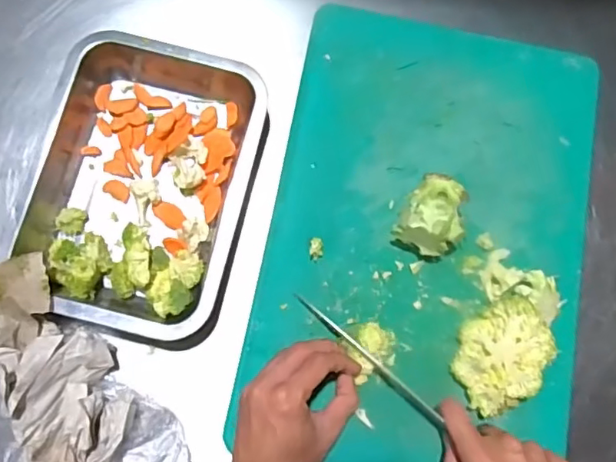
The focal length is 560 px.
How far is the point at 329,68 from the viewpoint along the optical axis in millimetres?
559

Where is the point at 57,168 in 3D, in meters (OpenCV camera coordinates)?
(-0.236, -0.058, 0.510)

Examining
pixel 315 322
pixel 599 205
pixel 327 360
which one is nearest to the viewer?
pixel 327 360

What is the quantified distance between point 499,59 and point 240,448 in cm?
44.9

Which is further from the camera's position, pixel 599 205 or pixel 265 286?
pixel 599 205

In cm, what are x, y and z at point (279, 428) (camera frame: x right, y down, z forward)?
(-2.2, 14.8, 42.9)

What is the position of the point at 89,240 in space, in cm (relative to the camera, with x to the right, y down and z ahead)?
(-20.5, 0.9, 51.3)

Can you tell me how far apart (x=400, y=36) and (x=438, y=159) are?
0.136 meters

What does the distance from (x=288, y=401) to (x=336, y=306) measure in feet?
0.388

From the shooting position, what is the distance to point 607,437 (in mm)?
544

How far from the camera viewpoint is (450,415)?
478 mm

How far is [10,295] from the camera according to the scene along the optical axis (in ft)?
1.506

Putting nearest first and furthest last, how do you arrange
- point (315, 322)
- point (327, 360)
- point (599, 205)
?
1. point (327, 360)
2. point (315, 322)
3. point (599, 205)

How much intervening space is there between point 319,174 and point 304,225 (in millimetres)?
52

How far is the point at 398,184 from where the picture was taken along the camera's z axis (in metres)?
0.546

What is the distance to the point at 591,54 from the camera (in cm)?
59.7

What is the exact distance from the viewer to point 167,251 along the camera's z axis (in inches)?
20.22

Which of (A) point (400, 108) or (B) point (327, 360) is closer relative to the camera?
(B) point (327, 360)

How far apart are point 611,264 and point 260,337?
13.64 inches

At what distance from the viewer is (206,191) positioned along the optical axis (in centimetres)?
53.4

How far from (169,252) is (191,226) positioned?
1.25 inches

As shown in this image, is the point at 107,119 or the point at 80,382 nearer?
the point at 80,382

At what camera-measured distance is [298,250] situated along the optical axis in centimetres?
53.1
